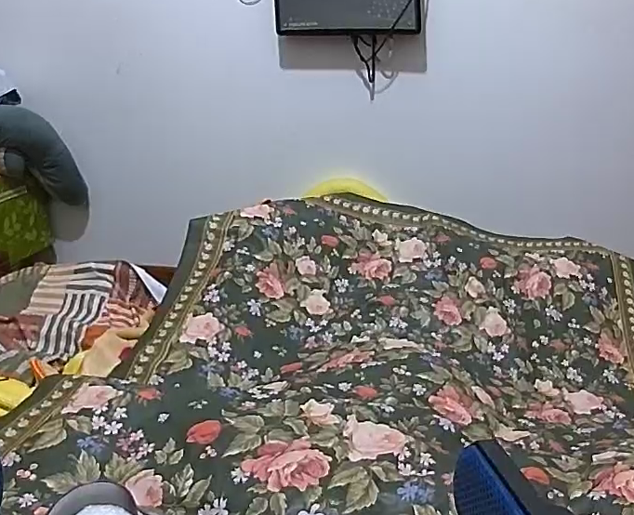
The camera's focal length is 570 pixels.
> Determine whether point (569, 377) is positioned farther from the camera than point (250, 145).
no
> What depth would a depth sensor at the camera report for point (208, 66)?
1.62 metres
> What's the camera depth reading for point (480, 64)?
1.48 metres
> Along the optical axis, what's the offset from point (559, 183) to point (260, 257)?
-0.70 metres
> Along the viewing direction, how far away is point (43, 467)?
0.39 metres
